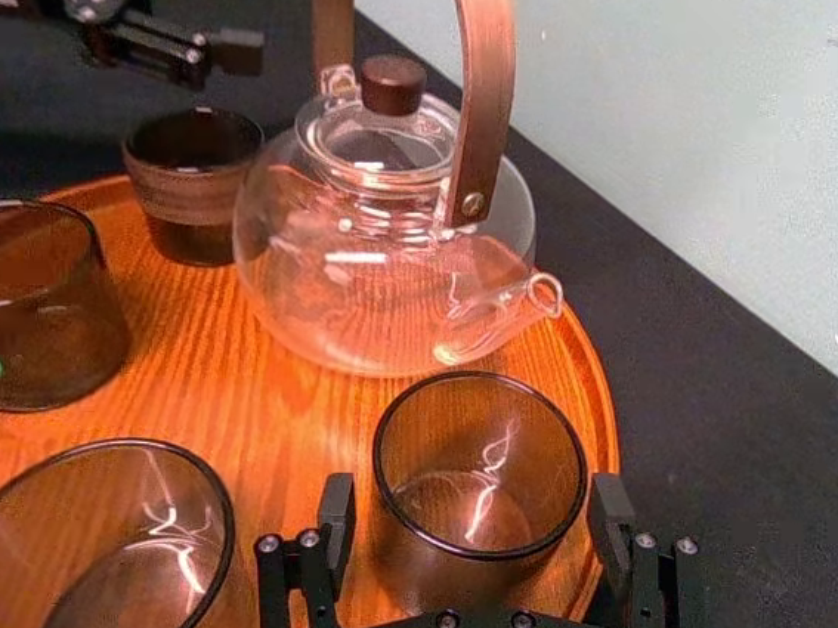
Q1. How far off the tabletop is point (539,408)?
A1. About 0.060 metres

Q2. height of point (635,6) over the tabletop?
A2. About 0.121 metres

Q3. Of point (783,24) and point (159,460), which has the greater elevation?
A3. Point (783,24)

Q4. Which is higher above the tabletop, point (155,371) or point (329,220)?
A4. Point (329,220)

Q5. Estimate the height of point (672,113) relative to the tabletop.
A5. About 0.074 metres

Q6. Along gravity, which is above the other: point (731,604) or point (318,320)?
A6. Point (318,320)

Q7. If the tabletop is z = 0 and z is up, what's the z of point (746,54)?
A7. About 0.122 metres

